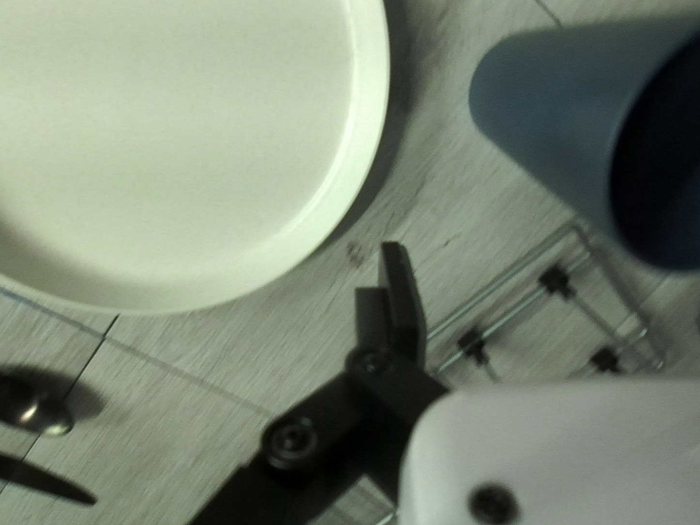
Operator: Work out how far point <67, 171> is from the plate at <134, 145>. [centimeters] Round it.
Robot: 4 cm
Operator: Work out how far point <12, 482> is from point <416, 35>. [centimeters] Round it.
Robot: 39 cm
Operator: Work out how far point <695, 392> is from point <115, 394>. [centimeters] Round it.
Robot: 34 cm
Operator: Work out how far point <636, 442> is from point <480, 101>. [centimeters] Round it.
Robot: 24 cm
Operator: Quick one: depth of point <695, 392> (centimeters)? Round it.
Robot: 8 cm
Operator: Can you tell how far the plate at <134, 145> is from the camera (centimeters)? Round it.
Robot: 28 cm
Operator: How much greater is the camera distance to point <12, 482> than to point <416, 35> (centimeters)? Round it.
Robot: 7 cm
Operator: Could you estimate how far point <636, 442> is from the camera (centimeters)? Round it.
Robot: 7 cm
